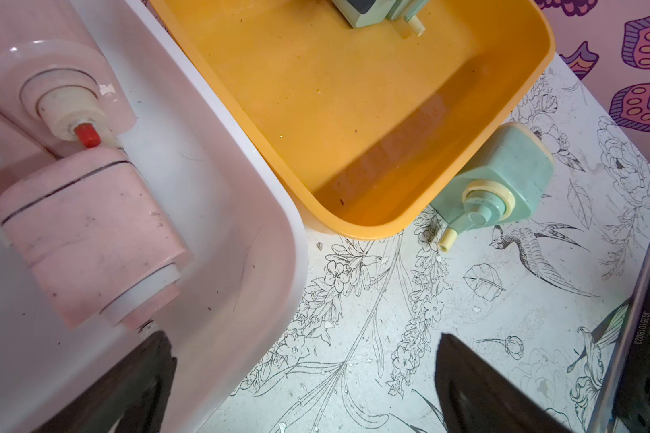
Am I, at my fingertips, closer than 9.2 cm to the yellow bin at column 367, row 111?
=> no
Tell me how to nudge the arm so it's aiming right at the white tray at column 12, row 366. Use centimetres. Tell me briefly.
=> 17 cm left and 6 cm down.
Teleop check — nudging the hand 2 cm forward, would it still be short of the white tray?
=> yes
